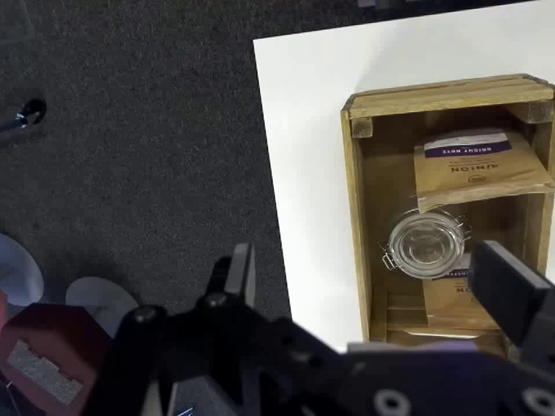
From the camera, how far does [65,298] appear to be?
2.038m

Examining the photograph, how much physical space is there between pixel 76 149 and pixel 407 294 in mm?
1494

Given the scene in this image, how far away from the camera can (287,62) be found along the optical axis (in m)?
0.569

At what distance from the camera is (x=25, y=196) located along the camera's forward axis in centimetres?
182.8

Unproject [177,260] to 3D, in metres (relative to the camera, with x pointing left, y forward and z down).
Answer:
(0.442, 1.753, 0.234)

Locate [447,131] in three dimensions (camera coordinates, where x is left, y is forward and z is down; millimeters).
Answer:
(-237, 551, -107)

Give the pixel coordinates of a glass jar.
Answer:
(426, 247)

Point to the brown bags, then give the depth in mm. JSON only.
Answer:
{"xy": [477, 168], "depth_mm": 432}

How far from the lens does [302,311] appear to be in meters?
0.746

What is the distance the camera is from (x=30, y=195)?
181.7cm

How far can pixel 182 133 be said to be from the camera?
4.914 feet

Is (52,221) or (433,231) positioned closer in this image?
(433,231)

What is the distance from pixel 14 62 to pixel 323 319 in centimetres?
159.1

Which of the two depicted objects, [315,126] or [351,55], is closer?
[351,55]

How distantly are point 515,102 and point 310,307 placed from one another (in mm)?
473

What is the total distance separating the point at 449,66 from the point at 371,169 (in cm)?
17.3

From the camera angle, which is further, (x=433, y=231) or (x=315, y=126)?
(x=315, y=126)

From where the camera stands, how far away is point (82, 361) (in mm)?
1598

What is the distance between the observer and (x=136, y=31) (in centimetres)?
138.7
